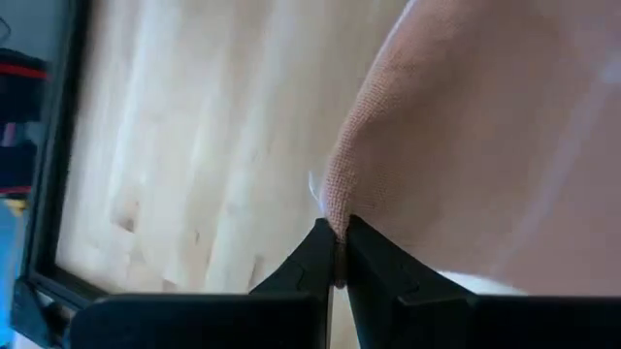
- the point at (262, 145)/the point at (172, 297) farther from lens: point at (262, 145)
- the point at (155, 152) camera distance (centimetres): 31.1
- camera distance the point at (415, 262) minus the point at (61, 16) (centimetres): -24.8
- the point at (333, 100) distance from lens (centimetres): 26.0
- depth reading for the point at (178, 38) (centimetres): 29.5
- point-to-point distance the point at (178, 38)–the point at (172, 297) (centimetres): 31.9
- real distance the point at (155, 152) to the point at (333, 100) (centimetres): 18.5
